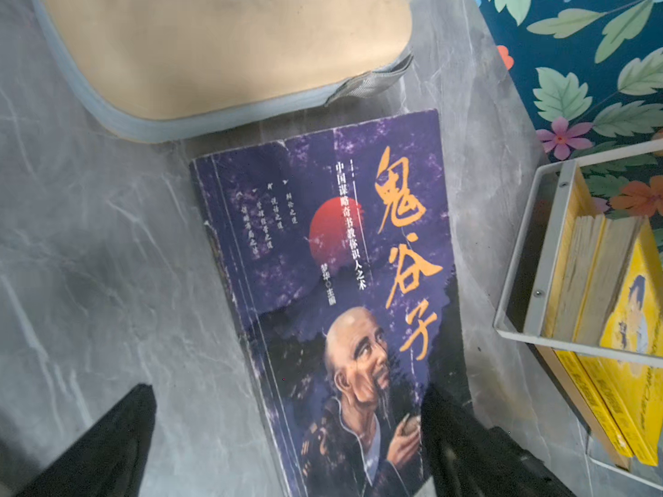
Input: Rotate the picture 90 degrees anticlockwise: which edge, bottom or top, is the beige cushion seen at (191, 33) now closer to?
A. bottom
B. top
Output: A.
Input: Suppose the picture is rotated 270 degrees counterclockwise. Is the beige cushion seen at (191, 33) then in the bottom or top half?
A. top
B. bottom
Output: A.
